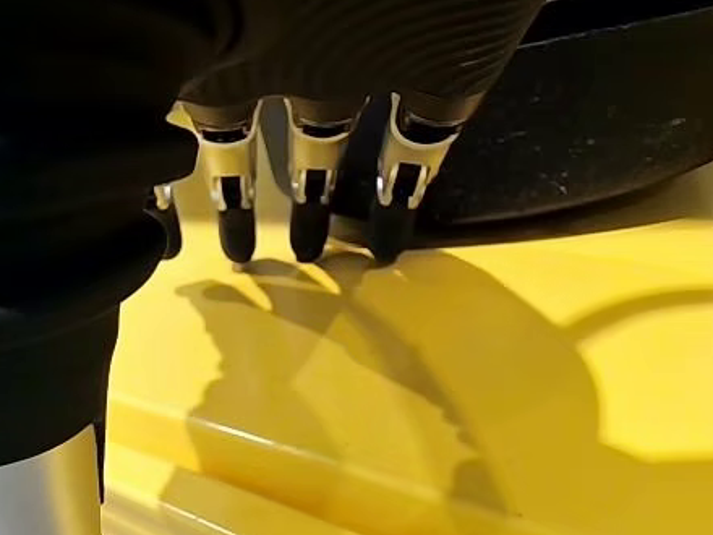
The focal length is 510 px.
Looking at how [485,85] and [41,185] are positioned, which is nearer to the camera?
[41,185]

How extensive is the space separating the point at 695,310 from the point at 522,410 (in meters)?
0.06

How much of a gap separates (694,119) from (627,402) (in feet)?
0.31

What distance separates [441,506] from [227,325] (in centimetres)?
8.6

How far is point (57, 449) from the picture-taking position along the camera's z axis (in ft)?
0.20

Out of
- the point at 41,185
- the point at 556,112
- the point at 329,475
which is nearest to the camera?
the point at 41,185

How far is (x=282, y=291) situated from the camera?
0.557ft

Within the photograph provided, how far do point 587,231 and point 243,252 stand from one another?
0.366 feet

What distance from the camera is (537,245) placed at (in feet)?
0.58

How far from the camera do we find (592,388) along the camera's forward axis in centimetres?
12.1

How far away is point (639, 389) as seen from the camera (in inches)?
4.71

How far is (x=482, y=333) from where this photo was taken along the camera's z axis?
0.14m

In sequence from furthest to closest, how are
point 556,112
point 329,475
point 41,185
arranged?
point 556,112 > point 329,475 > point 41,185

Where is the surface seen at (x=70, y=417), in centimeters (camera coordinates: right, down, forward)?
(-3.8, 2.0, 6.2)

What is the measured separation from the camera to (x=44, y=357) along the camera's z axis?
0.181 feet

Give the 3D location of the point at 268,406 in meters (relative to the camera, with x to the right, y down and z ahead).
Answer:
(-0.021, 0.034, 0.121)

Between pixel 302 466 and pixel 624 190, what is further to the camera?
pixel 624 190

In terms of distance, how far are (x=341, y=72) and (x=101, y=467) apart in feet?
0.24

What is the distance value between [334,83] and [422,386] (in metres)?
0.07

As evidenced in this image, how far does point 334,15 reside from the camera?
75 mm

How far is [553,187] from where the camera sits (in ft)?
0.58

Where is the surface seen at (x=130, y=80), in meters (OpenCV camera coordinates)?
(-0.023, -0.019, 0.052)

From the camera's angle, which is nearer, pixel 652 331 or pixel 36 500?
pixel 36 500
